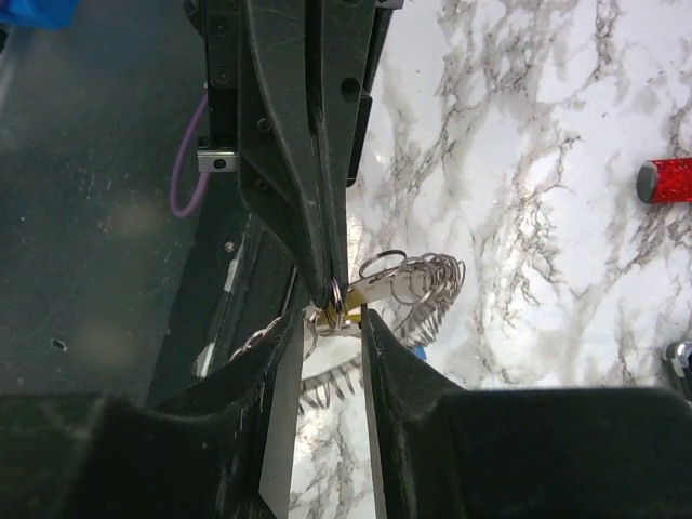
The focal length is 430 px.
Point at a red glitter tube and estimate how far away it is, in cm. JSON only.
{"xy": [664, 181], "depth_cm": 36.0}
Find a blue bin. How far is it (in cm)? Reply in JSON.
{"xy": [44, 18], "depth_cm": 52.9}
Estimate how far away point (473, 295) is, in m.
0.414
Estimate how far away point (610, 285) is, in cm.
39.0
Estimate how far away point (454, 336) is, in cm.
41.2
